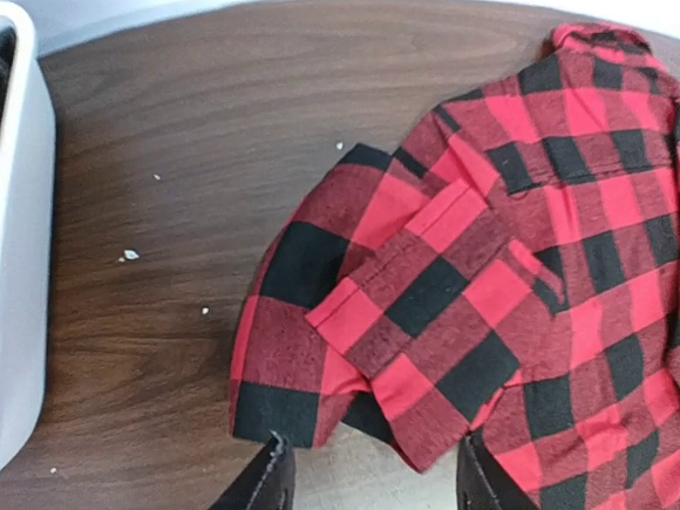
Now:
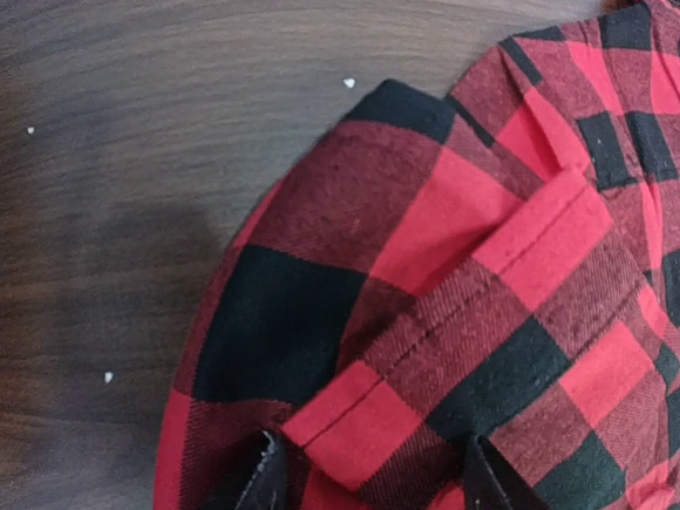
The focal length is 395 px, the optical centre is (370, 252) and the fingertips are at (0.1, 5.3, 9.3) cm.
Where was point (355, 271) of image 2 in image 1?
[344, 238]
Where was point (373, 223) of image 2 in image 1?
[352, 210]
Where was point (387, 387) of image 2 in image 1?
[362, 293]
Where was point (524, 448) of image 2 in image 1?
[449, 336]
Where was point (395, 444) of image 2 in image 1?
[367, 325]
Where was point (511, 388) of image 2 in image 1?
[433, 294]
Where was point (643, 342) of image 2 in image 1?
[520, 274]
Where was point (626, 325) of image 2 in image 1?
[504, 262]
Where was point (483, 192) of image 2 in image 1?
[409, 195]
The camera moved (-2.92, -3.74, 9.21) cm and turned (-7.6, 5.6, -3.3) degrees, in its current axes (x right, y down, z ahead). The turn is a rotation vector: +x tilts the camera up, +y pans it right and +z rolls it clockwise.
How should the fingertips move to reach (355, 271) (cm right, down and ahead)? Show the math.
In image 1: (344, 238)
Lens distortion: small
With the camera's turn undone = (344, 238) rotated by (7.6, -5.6, 3.3) degrees = (307, 182)
Parallax in y = 182 - 271 = -89 px
Pixels from centre = 182 - 252 = -70 px
Depth = (focal length * move down - pixels from centre * move ahead) / parallax = (395 * (-3.74) - (-70) * 9.21) / (-89) = (-1477.3 - (-644.7)) / (-89) = -832.6 / (-89) = 9.4 cm
Right of the camera = (x - centre x) * depth / focal length = (355 - 370) * 9.4 / 395 = -0.4 cm
Down from the camera = (y - centre y) * depth / focal length = (271 - 252) * 9.4 / 395 = 0.5 cm
Offset = (right, down, depth) - fingertips = (-0.4, 0.5, 9.4) - (0.1, 5.3, 9.3) = (-0.5, -4.8, 0.1) cm
If I closed now, would that point be between the fingertips? no
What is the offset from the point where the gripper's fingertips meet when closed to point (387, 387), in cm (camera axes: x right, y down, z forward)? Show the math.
In image 1: (362, 293)
Lens distortion: small
With the camera's turn undone = (362, 293) rotated by (7.6, -5.6, 3.3) degrees = (322, 239)
Parallax in y = 239 - 387 = -148 px
Pixels from centre = 239 - 252 = -13 px
Depth = (focal length * move down - pixels from centre * move ahead) / parallax = (395 * (-3.74) - (-13) * 9.21) / (-148) = (-1477.3 - (-119.73)) / (-148) = -1357.57 / (-148) = 9.2 cm
Right of the camera ~ 0.4 cm
Down from the camera ~ 3.3 cm
Offset = (right, down, depth) - fingertips = (0.4, 3.3, 9.2) - (0.1, 5.3, 9.3) = (0.3, -2.0, -0.1) cm
If I closed now, would that point be between the fingertips? no
